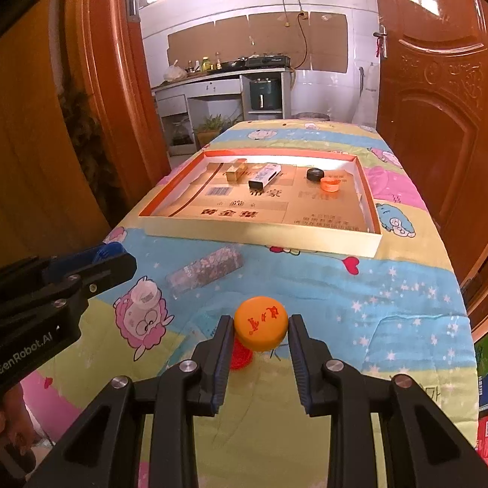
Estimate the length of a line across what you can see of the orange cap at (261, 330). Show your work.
True size ~ 3.1 cm
Opposite edges: (261, 296), (261, 352)
Apparent size = 352 - 296 = 56 px
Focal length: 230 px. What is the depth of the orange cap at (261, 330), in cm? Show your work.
Distance from the camera = focal length * true size / apparent size = 230 * 3.1 / 56 = 12.7 cm
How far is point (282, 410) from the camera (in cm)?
14.3
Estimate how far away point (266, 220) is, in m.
0.27
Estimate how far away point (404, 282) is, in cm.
21.1
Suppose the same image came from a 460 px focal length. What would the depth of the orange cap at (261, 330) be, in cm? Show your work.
Distance from the camera = focal length * true size / apparent size = 460 * 3.1 / 56 = 25.5 cm
